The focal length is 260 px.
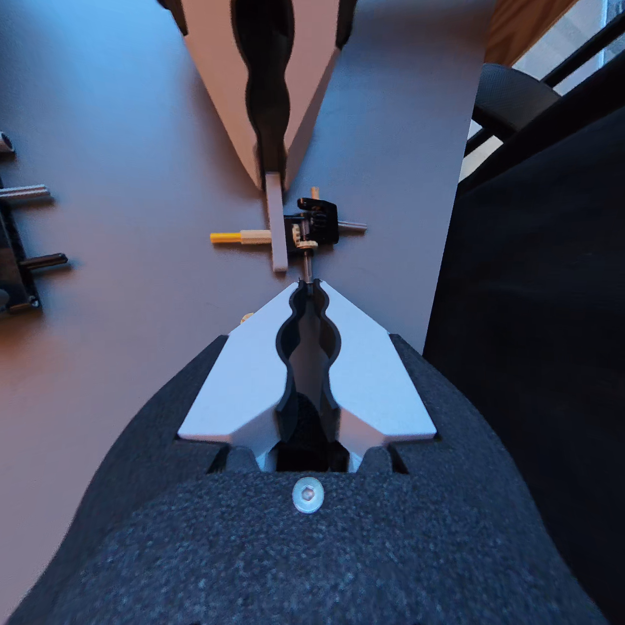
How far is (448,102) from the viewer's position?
0.207m

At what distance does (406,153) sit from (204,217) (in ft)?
0.490

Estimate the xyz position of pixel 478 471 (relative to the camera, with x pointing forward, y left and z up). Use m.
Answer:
(0.057, -0.036, -0.035)

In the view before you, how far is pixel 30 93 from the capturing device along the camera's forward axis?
124 mm

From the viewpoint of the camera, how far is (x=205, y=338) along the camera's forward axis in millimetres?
136

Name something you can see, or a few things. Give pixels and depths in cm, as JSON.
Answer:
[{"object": "dark axle", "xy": [307, 267], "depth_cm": 15.3}, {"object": "large black lego build", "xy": [17, 270], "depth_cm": 10.9}, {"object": "chair", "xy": [514, 98], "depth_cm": 30.3}, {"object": "grey beam", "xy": [277, 233], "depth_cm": 14.5}, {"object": "yellow-tipped axle", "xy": [225, 237], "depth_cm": 13.9}, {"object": "black connector", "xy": [316, 221], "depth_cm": 15.0}]

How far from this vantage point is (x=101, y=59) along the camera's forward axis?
0.135 m

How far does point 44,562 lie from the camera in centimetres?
10.7

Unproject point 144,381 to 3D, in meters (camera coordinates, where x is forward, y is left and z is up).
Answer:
(0.125, 0.080, -0.033)

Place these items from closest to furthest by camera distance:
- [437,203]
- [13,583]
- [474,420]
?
[474,420], [13,583], [437,203]

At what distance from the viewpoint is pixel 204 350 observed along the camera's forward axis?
0.090 m

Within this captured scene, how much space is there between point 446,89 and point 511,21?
60.3 centimetres

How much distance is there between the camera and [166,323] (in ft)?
0.430

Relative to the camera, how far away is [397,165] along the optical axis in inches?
7.31

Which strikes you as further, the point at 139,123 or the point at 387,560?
the point at 139,123

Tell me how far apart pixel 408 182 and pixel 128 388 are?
0.211 metres

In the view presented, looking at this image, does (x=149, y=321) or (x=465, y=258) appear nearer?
(x=149, y=321)

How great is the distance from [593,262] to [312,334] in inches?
6.34
